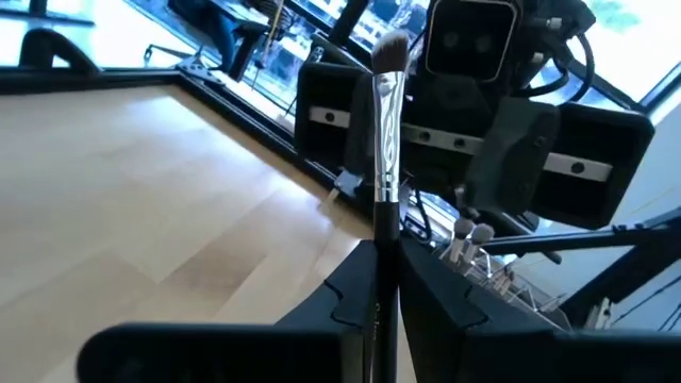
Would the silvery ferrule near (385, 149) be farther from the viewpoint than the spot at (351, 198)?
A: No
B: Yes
A: No
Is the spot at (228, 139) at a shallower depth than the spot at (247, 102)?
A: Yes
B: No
A: Yes
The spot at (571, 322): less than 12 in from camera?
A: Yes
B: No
B: No
